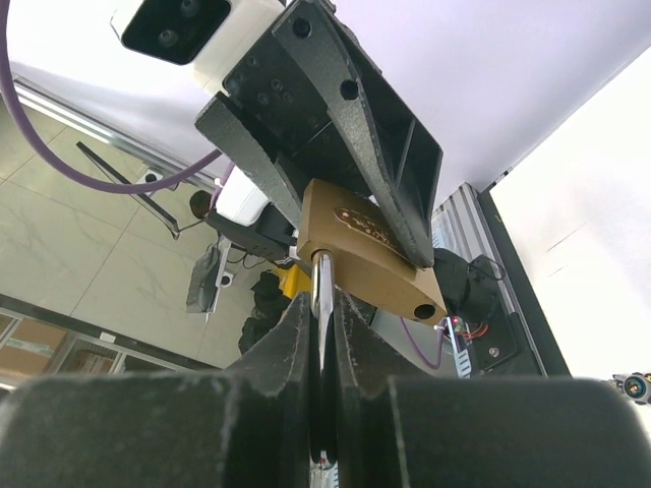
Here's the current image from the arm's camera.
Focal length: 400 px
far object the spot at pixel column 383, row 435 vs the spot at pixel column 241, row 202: spot at pixel column 241, row 202
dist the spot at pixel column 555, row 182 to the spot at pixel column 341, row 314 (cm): 64.1
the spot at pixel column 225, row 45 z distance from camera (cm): 18.7
